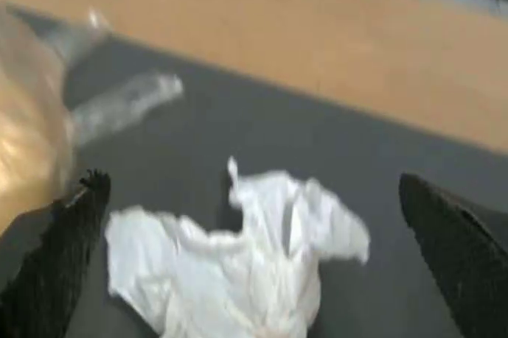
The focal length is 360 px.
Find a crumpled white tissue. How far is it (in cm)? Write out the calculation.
Location: (231, 303)
Edges: (108, 288), (320, 299)
Apparent size = sqrt((320 - 108)**2 + (299 - 288)**2) = 212 px
Actual size ~ 8.8 cm
Depth = focal length * actual size / apparent size = 360 * 8.8 / 212 = 14.9 cm
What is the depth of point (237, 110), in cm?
24.5
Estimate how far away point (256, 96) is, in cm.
25.8
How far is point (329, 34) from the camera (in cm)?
34.3
